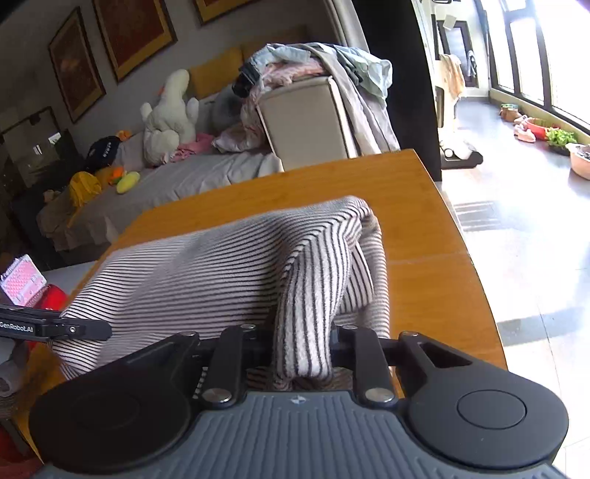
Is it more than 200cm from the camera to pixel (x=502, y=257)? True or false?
false
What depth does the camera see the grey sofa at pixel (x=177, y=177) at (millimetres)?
1099mm.
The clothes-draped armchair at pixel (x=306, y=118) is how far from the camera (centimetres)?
The depth is 74.6cm.
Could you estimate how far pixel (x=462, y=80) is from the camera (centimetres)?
It's about 111.1cm away.
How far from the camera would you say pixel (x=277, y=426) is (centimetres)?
It's 4.7cm away.
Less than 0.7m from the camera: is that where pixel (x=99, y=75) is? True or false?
false
